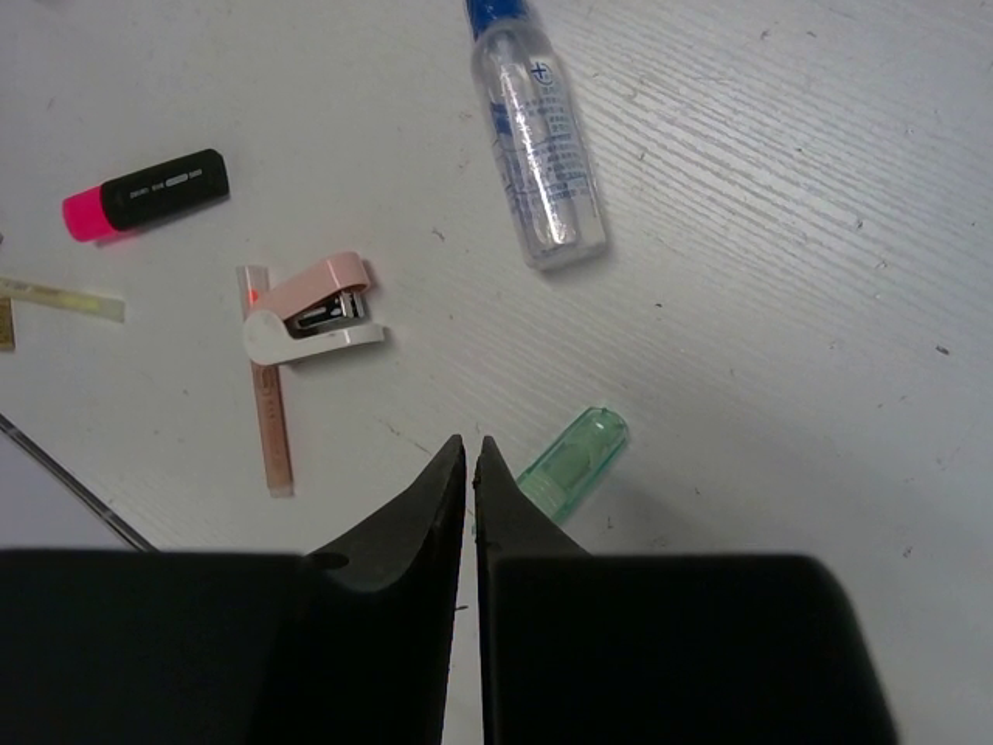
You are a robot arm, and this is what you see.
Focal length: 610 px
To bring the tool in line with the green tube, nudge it right.
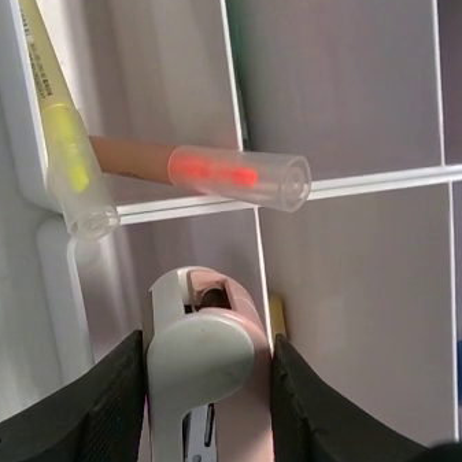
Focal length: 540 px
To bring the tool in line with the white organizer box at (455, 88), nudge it right.
